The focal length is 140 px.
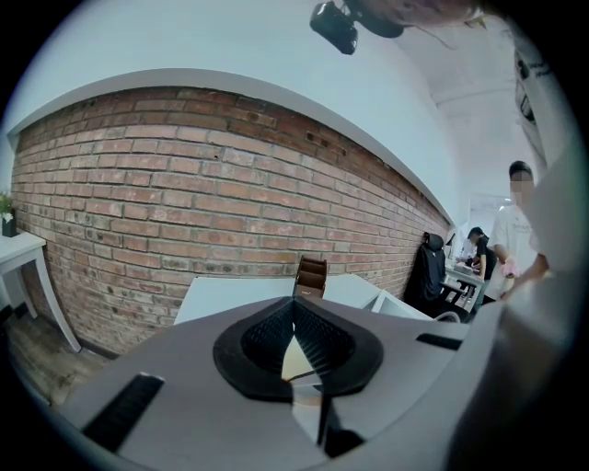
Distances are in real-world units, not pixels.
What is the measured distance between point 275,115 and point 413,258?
1.63 m

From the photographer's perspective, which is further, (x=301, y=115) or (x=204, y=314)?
(x=301, y=115)

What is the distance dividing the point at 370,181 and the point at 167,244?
0.99m

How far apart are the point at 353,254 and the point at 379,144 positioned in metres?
0.58

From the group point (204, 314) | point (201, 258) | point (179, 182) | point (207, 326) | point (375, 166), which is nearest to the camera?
point (207, 326)

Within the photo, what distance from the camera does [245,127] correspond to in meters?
0.42

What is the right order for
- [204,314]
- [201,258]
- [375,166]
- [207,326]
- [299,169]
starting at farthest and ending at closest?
1. [375,166]
2. [299,169]
3. [201,258]
4. [204,314]
5. [207,326]

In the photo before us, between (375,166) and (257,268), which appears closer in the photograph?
(257,268)

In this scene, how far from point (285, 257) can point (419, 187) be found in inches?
44.62

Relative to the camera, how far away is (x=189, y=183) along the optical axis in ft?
1.27

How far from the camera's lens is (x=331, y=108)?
0.39 metres

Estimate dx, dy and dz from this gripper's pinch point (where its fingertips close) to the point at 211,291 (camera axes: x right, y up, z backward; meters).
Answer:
(-0.273, -0.133, -0.278)

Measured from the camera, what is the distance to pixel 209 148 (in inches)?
15.38

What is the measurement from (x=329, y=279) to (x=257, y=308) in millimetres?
634

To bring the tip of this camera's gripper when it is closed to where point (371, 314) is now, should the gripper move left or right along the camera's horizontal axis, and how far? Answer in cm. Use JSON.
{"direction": "right", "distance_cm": 4.2}

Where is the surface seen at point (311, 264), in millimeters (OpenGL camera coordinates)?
(67, -120, -518)

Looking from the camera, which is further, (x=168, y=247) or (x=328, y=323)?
(x=168, y=247)

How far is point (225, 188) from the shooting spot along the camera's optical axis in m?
0.44

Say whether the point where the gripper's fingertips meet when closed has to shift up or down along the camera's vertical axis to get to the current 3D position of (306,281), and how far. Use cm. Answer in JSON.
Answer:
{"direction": "down", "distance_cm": 11.2}

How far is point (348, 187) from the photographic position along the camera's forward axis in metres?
0.64

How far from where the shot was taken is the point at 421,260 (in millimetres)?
1098

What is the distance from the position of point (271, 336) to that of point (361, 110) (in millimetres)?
746

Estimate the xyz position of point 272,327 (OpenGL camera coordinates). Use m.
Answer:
(-0.014, -0.062, -0.080)

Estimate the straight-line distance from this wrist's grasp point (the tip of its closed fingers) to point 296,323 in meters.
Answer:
0.02

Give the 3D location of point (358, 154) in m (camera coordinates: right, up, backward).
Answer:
(0.338, 0.414, -0.633)

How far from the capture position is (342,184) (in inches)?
24.65

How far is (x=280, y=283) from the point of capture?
0.54 metres
